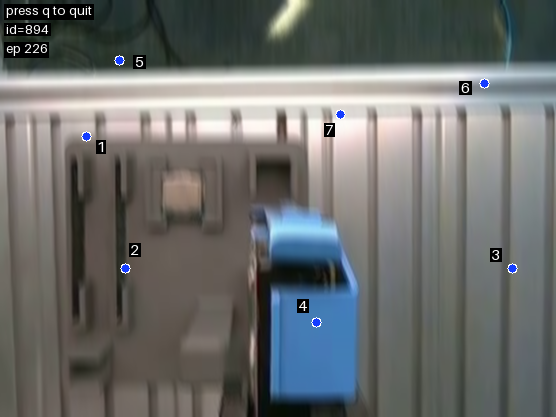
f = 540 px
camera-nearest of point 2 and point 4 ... point 4
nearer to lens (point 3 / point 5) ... point 3
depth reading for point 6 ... 47.0 cm
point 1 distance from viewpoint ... 46.0 cm
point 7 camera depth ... 46.8 cm
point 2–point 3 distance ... 34.1 cm
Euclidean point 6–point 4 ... 41.4 cm
